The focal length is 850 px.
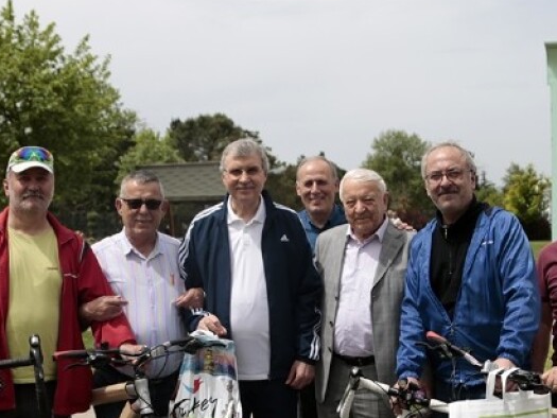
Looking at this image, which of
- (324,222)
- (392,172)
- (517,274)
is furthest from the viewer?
(392,172)

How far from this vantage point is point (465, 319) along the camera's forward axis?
3697mm

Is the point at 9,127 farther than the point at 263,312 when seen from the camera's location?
Yes

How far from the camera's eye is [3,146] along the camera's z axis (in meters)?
17.9

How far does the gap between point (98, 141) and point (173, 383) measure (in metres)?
15.6

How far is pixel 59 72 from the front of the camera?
1836 cm

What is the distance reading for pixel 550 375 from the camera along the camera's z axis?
3.08 metres

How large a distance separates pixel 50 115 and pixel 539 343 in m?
15.7

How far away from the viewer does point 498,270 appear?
3.69 meters

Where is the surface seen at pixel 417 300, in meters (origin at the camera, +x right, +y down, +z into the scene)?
(0.63, 0.42, 3.85)

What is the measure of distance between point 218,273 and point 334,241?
2.04 ft

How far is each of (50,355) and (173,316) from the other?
2.17 ft

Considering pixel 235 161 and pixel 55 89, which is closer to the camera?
pixel 235 161

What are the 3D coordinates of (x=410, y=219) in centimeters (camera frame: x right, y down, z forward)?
(168, 14, 1083)

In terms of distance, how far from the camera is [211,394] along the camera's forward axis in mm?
3664

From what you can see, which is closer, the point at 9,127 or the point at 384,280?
the point at 384,280

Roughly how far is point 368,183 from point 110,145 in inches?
675

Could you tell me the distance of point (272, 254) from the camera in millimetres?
4166

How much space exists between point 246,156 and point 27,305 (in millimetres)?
1243

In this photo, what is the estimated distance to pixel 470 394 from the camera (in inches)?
145

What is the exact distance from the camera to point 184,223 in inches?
1686

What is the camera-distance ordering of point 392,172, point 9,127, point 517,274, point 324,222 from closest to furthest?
point 517,274
point 324,222
point 9,127
point 392,172

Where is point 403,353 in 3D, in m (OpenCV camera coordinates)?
(0.57, 0.65, 3.79)
